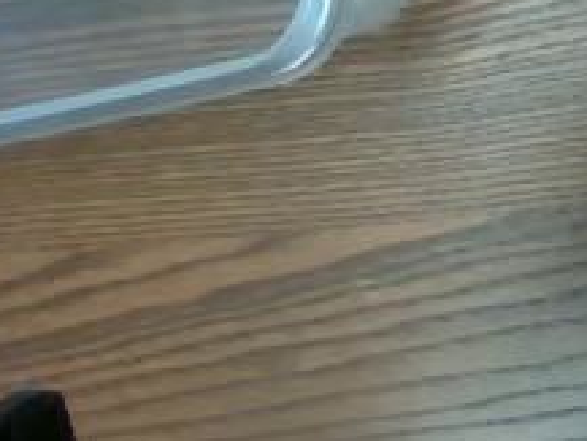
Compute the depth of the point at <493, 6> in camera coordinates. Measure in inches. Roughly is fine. Looks like 10 in.
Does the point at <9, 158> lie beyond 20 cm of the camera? Yes.
